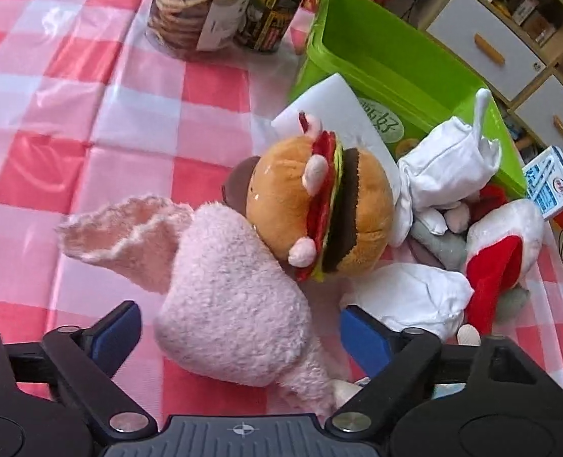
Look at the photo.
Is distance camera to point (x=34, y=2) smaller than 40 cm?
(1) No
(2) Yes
2
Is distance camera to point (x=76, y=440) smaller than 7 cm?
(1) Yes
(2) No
1
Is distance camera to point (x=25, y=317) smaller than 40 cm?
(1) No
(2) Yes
2
